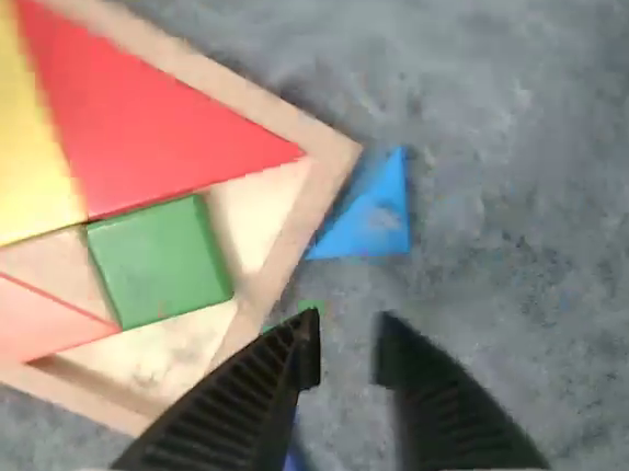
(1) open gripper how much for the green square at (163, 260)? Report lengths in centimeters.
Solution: 3.6 cm
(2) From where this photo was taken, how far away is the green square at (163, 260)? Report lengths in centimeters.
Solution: 15.4 cm
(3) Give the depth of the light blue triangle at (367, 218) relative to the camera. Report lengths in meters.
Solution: 0.161 m
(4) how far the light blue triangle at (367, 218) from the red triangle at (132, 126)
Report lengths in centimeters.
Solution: 7.6 cm
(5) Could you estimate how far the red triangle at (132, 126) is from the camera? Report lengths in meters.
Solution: 0.147 m
